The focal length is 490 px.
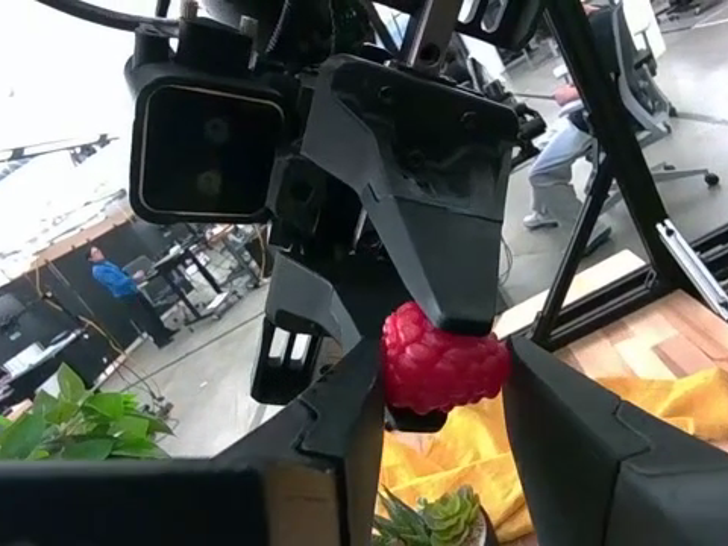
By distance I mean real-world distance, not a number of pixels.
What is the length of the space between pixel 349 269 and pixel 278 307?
34 mm

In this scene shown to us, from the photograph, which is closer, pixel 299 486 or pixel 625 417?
pixel 299 486

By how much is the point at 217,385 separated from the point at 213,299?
1.47m

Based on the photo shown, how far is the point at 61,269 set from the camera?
4440 millimetres

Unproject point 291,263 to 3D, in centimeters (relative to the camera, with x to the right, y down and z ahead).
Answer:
(-2.5, -0.3, 17.6)

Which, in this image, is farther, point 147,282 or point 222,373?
point 147,282

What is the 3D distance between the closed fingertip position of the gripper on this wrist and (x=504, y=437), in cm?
57.3

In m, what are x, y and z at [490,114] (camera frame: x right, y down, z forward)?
(0.038, -0.047, 0.143)

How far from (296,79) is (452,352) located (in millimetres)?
120

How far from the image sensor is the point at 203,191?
0.17 metres

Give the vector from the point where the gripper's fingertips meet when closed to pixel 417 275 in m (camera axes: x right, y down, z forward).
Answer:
(-0.008, -0.019, -0.003)

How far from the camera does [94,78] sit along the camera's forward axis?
442.8 centimetres

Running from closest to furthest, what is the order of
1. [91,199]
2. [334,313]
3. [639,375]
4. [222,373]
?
[334,313] < [639,375] < [222,373] < [91,199]

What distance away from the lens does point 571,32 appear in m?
0.57

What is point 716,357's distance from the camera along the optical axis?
0.55 meters

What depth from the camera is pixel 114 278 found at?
15.229 feet

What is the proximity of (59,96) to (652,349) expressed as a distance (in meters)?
5.01

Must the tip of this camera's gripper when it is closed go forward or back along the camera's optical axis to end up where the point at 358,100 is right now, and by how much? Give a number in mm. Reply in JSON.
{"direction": "forward", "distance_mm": 34}

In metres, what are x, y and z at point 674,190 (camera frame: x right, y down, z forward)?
(1.817, -0.486, 2.716)

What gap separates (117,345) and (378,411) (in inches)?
199.84

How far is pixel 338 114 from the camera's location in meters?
0.14

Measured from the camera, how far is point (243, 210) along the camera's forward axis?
7.24 inches

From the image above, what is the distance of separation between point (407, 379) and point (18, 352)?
4.84 meters

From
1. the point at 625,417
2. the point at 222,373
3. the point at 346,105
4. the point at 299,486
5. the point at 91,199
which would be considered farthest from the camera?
the point at 91,199

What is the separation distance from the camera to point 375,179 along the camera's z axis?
125mm

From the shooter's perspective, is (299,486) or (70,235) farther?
(70,235)

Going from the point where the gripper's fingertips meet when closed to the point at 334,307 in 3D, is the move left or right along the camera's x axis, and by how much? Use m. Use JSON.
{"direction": "left", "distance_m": 0.029}
